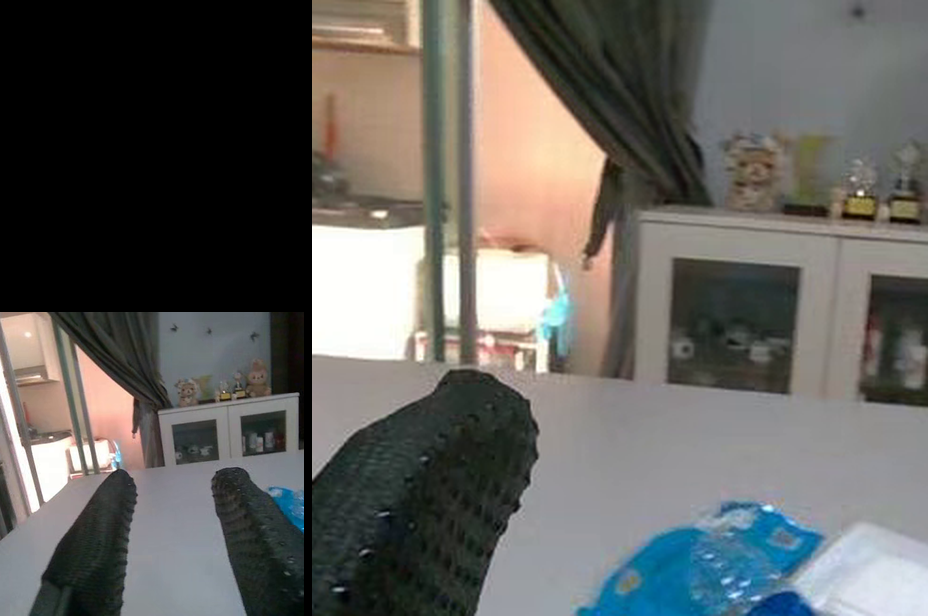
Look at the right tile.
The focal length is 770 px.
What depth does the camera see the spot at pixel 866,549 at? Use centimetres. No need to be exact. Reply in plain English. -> The image puts the spot at pixel 866,549 at a depth of 46 cm.
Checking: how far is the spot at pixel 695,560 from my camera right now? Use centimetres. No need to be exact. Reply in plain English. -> The distance from the camera to the spot at pixel 695,560 comes out to 44 cm.
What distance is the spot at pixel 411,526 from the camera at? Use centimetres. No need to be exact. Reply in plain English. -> The spot at pixel 411,526 sits 7 cm from the camera.
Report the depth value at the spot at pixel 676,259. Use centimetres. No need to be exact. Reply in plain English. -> The camera depth at the spot at pixel 676,259 is 130 cm.
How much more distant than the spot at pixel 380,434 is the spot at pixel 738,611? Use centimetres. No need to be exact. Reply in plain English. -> The depth of the spot at pixel 738,611 exceeds that of the spot at pixel 380,434 by 31 cm.
